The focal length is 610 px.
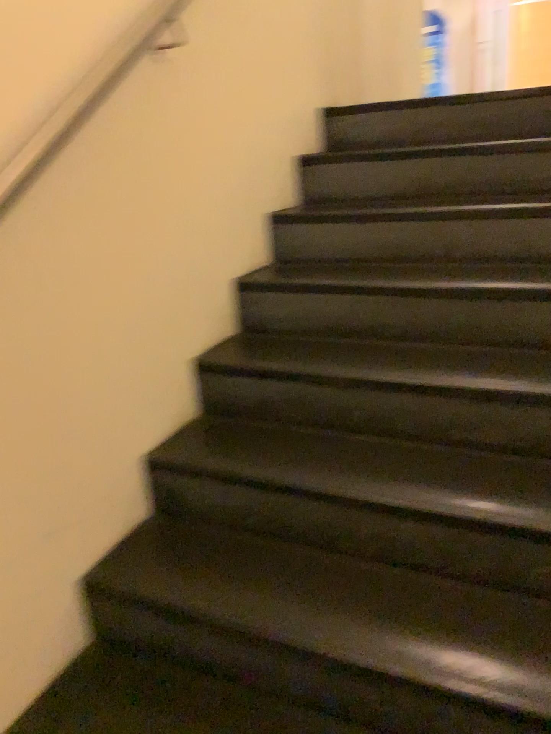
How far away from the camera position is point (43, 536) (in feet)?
4.03

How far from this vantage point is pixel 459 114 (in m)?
2.23

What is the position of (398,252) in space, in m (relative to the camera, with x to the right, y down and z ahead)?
(0.39, -0.34, 1.92)

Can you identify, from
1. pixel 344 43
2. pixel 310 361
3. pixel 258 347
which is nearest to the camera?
pixel 310 361

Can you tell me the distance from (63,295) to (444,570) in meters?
0.97

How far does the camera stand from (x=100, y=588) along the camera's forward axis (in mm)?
1357

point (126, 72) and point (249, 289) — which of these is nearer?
point (126, 72)

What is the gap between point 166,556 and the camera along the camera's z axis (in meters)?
1.41

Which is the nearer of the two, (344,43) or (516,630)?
(516,630)

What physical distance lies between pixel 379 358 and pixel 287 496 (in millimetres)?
459

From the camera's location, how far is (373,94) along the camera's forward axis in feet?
8.37

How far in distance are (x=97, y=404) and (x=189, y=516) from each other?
1.31 feet

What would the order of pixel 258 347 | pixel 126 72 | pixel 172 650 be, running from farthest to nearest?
pixel 258 347 → pixel 172 650 → pixel 126 72

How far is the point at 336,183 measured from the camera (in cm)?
220

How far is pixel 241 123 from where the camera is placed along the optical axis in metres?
1.82

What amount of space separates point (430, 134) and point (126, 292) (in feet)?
4.74

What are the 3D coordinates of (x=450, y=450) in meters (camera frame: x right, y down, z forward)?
(0.42, 0.22, 1.46)

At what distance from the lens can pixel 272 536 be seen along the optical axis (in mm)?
1449

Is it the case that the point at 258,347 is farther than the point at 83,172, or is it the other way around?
the point at 258,347

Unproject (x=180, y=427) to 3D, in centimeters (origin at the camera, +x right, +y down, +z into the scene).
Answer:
(-25, 19, 166)

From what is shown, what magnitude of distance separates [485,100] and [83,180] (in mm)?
1600

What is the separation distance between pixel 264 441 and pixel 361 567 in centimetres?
41

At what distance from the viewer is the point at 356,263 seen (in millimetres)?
1976
